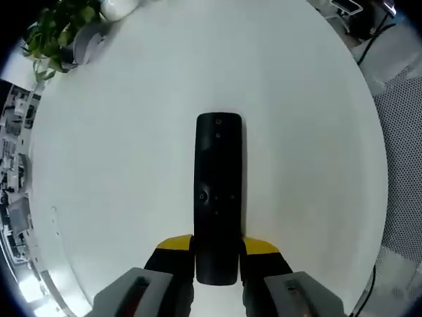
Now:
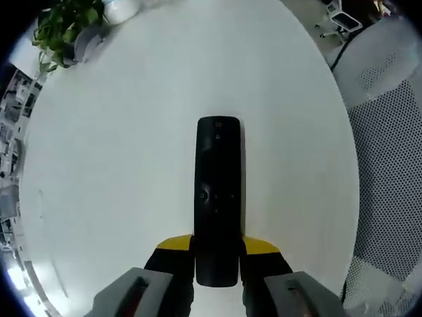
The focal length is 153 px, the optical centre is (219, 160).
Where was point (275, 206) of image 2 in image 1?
[328, 205]
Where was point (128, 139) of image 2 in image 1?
[164, 147]
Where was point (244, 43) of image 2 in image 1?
[276, 35]
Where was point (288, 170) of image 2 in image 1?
[338, 169]
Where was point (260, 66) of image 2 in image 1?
[300, 62]
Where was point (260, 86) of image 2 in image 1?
[305, 83]
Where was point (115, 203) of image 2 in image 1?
[157, 222]
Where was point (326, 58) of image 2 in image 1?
[352, 52]
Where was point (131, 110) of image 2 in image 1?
[162, 112]
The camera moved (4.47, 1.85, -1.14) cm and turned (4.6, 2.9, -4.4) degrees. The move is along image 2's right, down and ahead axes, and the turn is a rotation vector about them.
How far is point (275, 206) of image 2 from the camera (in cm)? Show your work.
In image 1: (328, 205)
Lens distortion: too large to triangulate
Depth by eye ≈ 12.8 cm
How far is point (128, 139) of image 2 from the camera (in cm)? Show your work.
In image 1: (164, 147)
Lens distortion: too large to triangulate
Depth by eye ≈ 15.3 cm
